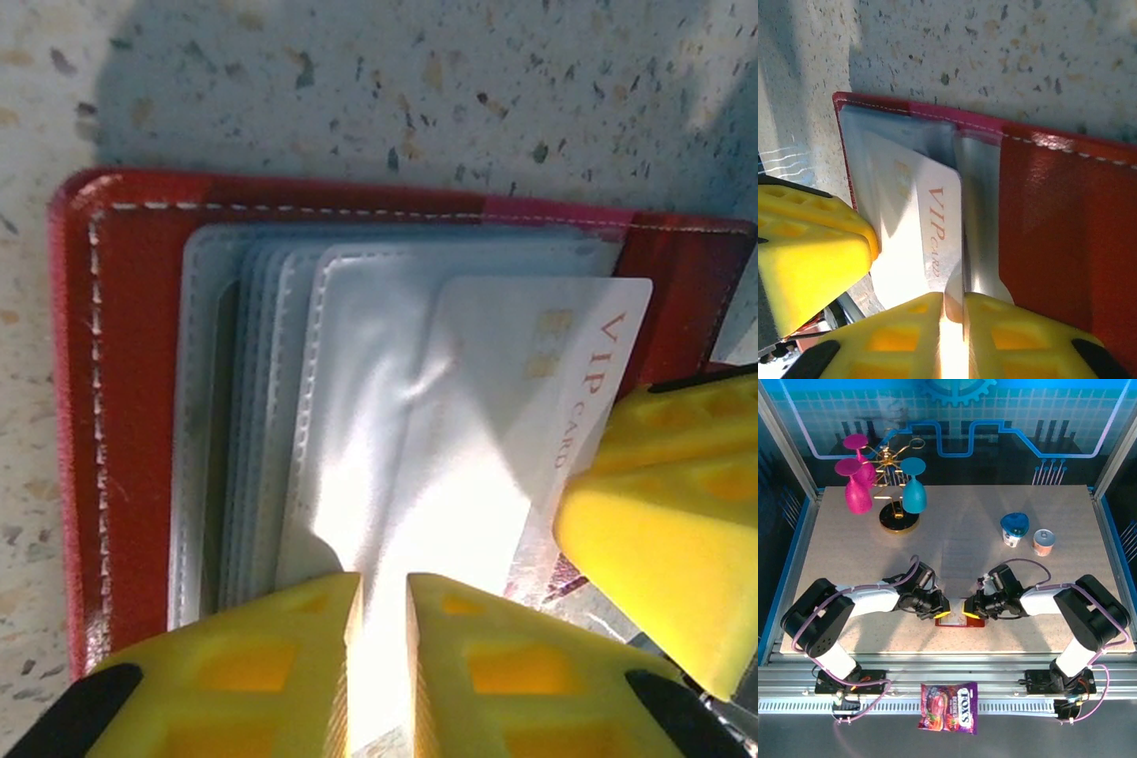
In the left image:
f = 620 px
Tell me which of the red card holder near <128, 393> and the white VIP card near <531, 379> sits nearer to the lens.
the red card holder
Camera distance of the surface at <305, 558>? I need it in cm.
approx. 8.3 centimeters
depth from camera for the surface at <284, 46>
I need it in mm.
approx. 65 millimeters
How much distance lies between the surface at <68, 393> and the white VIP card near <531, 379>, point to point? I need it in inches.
approx. 2.6 inches
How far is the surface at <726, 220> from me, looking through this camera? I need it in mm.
approx. 139 millimeters
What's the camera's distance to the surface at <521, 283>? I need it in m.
approx. 0.087 meters
